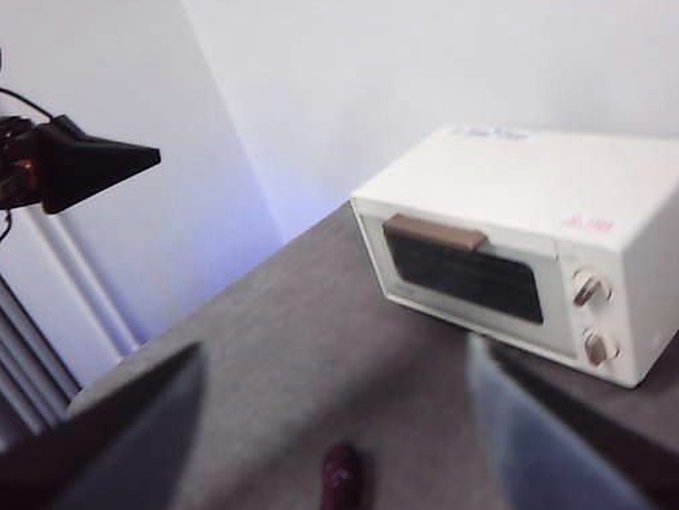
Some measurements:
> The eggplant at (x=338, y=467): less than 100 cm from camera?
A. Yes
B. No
A
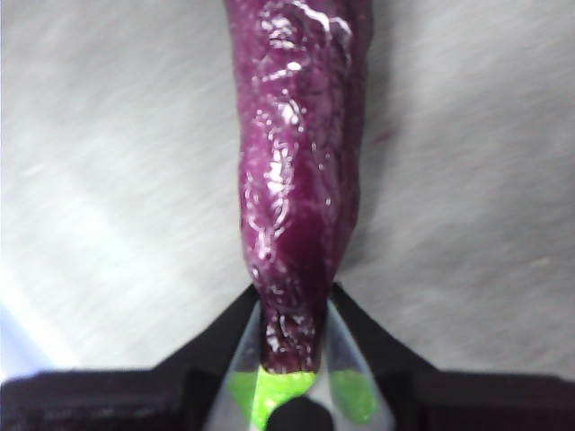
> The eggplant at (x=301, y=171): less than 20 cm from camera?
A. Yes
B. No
A
